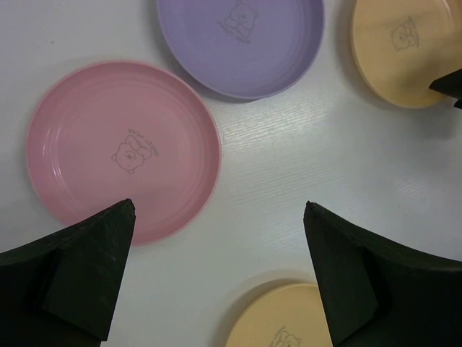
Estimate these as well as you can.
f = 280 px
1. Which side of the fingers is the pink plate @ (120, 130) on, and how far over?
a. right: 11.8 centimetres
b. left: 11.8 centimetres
b.
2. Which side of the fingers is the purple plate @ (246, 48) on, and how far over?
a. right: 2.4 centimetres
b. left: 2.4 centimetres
a.
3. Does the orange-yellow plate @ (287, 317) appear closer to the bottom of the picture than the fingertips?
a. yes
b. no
a.
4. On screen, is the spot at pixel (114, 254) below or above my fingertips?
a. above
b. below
b.
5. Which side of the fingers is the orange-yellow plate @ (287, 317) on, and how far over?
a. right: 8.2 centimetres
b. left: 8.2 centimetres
a.
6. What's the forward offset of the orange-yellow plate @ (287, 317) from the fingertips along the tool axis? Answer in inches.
0.6 inches
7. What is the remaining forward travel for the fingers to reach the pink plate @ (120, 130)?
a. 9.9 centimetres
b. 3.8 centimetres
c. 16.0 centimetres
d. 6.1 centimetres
c.
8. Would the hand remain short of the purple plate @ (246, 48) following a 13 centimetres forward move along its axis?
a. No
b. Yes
b.
